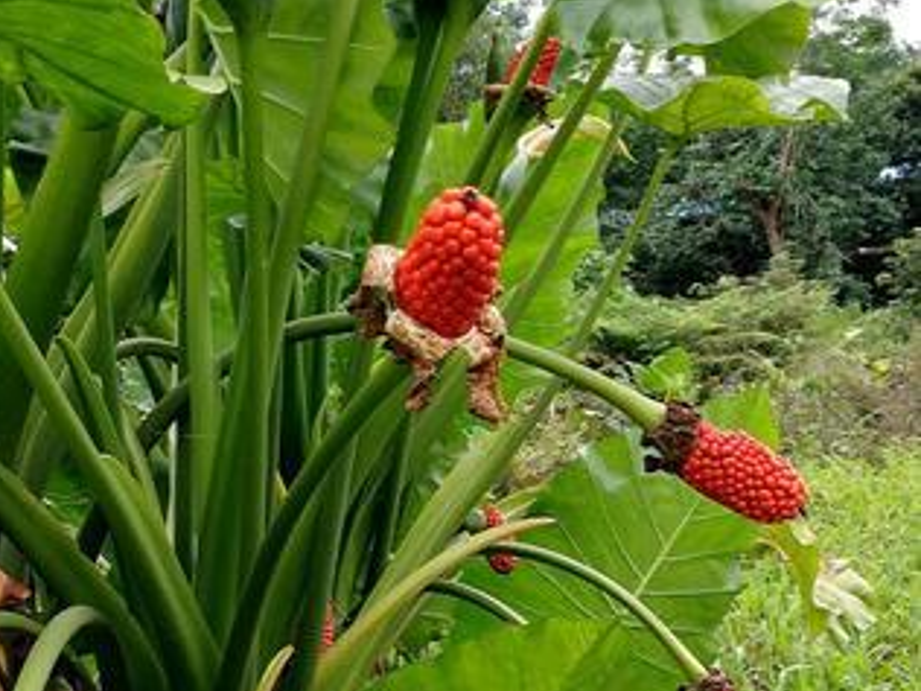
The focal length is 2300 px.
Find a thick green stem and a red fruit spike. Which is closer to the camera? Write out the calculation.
Thick green stem: at (53, 397), depth ≈ 156.6 cm
Red fruit spike: at (450, 263), depth ≈ 141.5 cm
Depths: 141.5 < 156.6
Closer: red fruit spike
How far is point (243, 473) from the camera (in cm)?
168.2
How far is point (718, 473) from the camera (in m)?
1.639
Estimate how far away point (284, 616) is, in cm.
171.8
